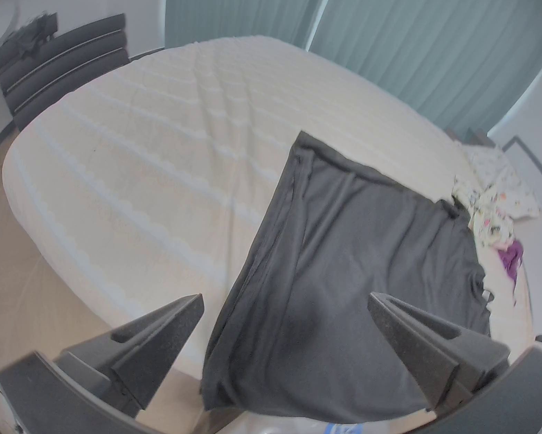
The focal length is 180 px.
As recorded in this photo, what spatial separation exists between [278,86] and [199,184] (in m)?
0.40

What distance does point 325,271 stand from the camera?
0.20 metres

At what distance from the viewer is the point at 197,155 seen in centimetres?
24.1

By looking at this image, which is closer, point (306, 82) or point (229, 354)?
point (229, 354)

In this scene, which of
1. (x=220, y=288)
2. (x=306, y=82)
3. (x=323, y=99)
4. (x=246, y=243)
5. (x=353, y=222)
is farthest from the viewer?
(x=306, y=82)

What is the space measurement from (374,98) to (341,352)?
0.94 metres

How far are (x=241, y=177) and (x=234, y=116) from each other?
0.15m

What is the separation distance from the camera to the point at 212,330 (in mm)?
149

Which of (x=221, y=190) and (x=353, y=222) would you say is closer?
(x=221, y=190)

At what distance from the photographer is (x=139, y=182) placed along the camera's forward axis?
0.655ft

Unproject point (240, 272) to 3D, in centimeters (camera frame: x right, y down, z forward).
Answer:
(-3.2, 5.7, 18.1)

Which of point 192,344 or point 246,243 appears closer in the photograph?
point 192,344

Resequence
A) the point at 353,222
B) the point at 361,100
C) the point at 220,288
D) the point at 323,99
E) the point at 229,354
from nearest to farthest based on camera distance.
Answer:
1. the point at 229,354
2. the point at 220,288
3. the point at 353,222
4. the point at 323,99
5. the point at 361,100

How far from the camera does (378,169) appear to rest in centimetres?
34.1

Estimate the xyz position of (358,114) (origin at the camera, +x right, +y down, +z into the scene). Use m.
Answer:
(0.271, -0.320, 0.471)

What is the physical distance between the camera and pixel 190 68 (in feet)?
1.24

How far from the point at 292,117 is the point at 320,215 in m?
0.24

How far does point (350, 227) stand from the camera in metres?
0.24

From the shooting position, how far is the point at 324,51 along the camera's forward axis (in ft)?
3.46

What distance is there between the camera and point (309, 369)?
5.62 inches

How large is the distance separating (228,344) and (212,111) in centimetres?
35.2

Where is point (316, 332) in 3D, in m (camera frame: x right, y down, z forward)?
(0.045, 0.119, 0.162)

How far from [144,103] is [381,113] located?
2.500ft
